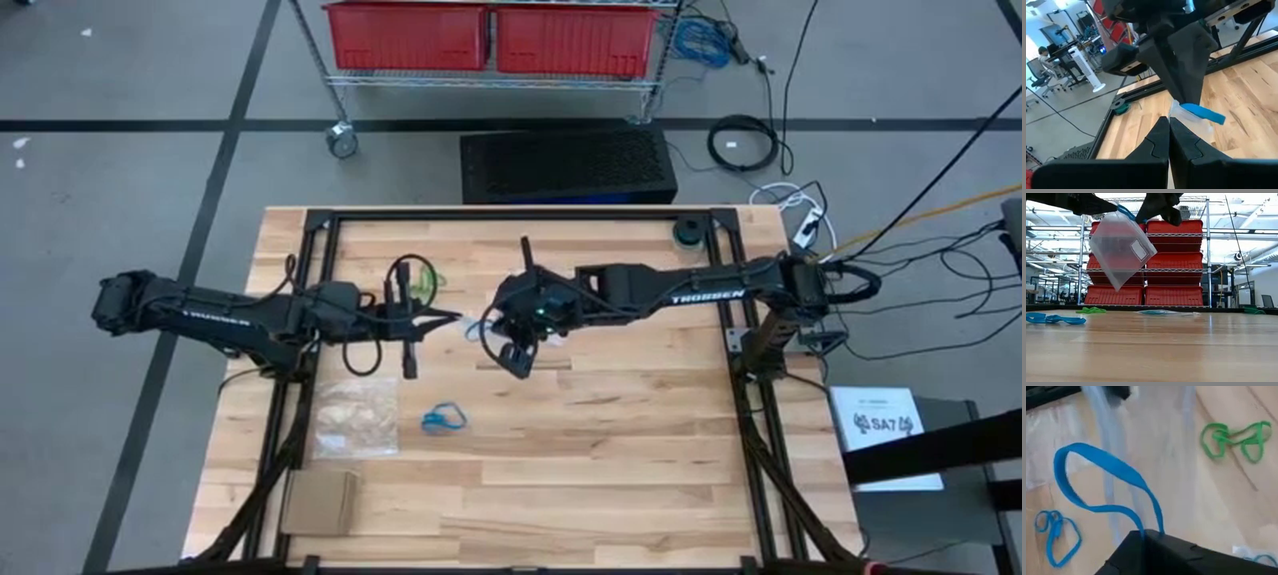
**Could you estimate how far the surface at 1069,422 is from the camera (cm)?**
43.2

**Please verify whether the lens is less than 10 cm from the surface at 1109,571.**
yep

**How much distance lies between the surface at 1172,488 and the surface at 1069,422, point to point (cm)?**
22.2

